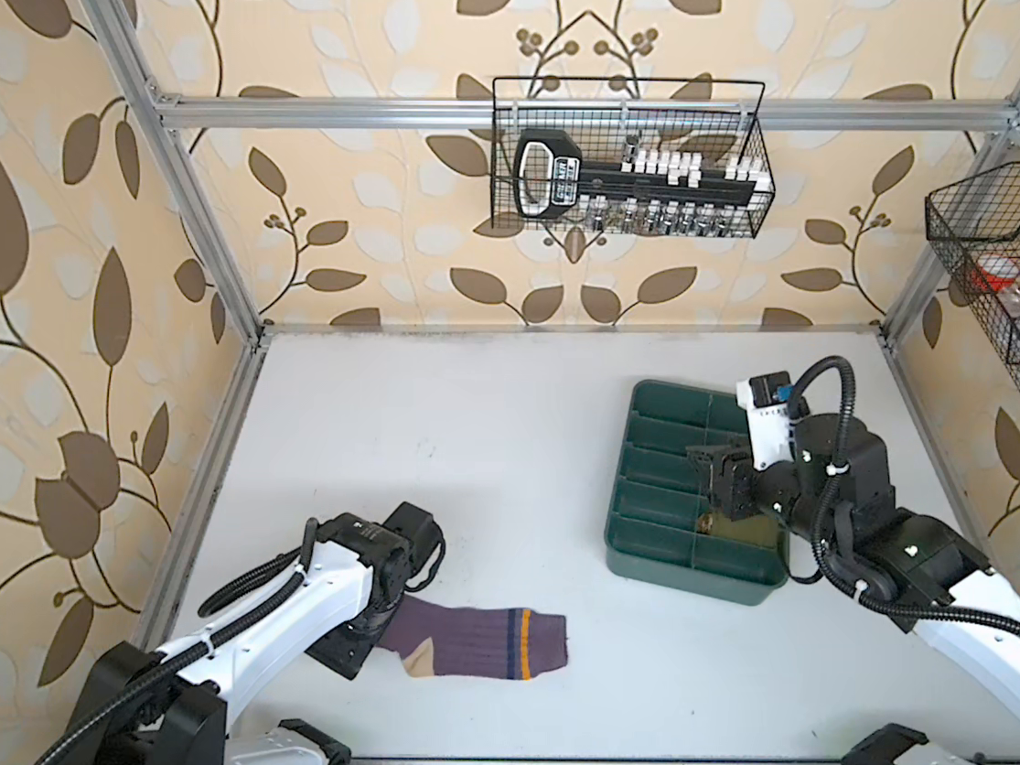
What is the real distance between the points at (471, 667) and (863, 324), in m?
0.942
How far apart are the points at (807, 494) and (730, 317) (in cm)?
72.7
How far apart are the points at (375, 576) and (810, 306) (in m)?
0.954
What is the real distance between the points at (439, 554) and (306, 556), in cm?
20.1
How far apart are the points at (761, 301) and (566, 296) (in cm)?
34.9
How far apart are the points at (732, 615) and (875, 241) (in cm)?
65.8
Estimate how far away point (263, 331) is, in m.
1.253
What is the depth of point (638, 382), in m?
1.042
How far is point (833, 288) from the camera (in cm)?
119.5
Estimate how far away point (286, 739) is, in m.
0.635
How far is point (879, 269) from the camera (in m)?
1.156
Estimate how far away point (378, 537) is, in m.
0.621
